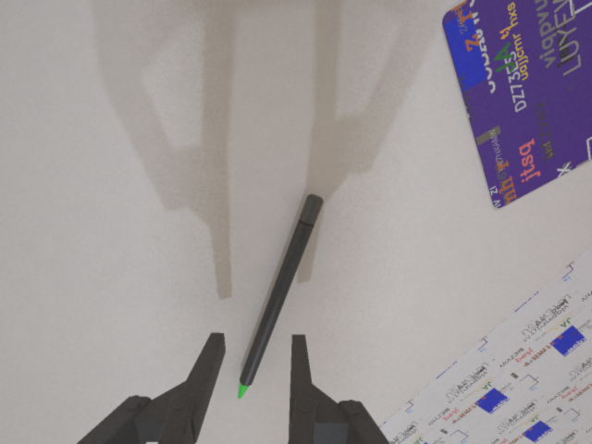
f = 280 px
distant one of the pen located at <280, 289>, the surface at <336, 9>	the pen located at <280, 289>
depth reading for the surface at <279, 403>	161 mm
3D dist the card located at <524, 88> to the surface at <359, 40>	71 mm
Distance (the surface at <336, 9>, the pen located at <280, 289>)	110 mm
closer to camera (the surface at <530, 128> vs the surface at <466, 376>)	the surface at <530, 128>
